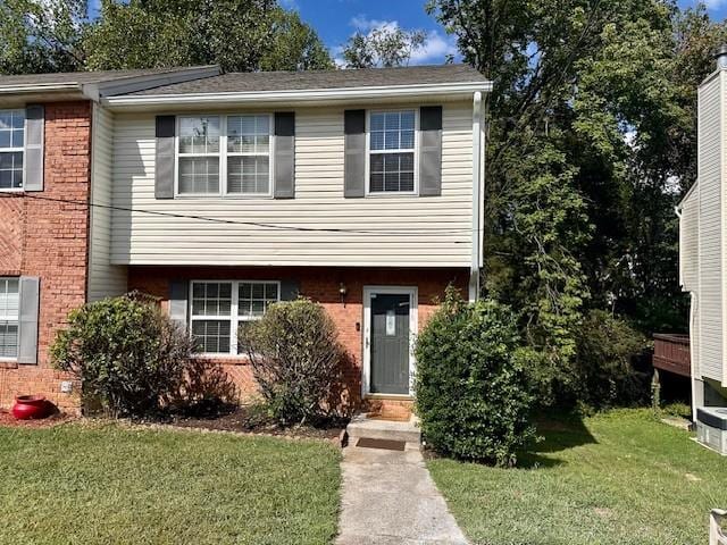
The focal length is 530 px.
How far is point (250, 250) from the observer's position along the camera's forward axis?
8.96 metres

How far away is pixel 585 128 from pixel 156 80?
10.2 metres

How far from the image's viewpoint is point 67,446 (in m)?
6.87

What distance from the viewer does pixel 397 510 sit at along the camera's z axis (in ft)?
17.0

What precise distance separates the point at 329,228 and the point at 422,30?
1494cm

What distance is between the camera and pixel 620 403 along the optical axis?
13352mm

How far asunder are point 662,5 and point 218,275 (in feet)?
51.3

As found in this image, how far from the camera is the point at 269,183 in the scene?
9.02m

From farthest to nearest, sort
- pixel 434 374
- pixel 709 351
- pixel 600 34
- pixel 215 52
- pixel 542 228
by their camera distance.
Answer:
pixel 215 52 → pixel 600 34 → pixel 542 228 → pixel 709 351 → pixel 434 374

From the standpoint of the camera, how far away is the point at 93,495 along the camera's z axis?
519 centimetres

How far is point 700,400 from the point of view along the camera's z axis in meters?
10.8

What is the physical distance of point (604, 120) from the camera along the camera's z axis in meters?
13.6

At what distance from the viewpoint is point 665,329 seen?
1465 cm

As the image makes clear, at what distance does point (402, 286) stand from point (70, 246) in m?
5.50

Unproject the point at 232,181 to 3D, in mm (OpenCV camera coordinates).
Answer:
(-2260, -1575, 9172)

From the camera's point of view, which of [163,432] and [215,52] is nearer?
[163,432]

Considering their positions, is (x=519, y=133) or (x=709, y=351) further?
(x=519, y=133)

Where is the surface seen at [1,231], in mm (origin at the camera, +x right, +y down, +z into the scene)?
(-6079, -697, 8945)

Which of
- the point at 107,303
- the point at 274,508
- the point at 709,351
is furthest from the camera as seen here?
the point at 709,351

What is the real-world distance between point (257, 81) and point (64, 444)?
7.35m

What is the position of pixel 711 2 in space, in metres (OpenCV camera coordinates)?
(11.12, -8.62, 17.00)

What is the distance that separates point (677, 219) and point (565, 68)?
549 centimetres

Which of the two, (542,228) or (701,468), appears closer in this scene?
(701,468)
